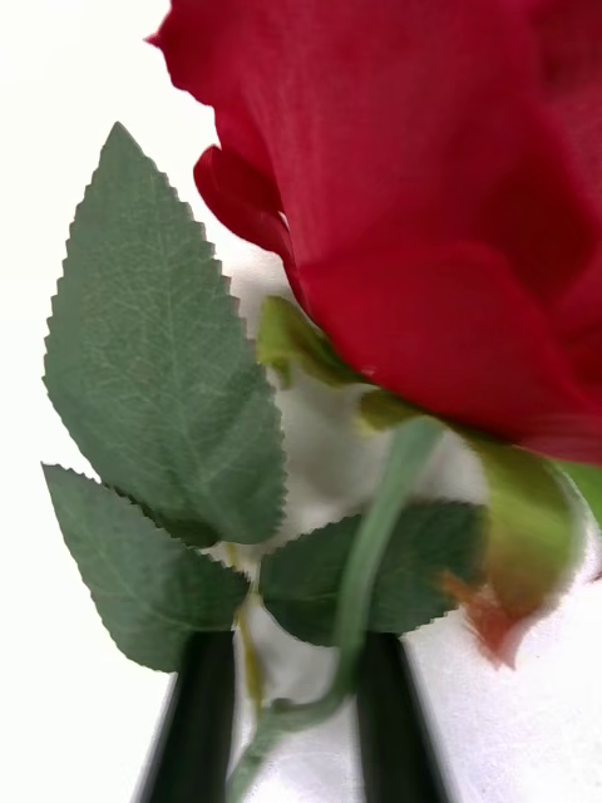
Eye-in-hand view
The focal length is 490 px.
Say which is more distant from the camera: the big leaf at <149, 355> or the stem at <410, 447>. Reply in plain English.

The stem lies farther out.

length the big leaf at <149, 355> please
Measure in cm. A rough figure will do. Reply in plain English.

around 6cm

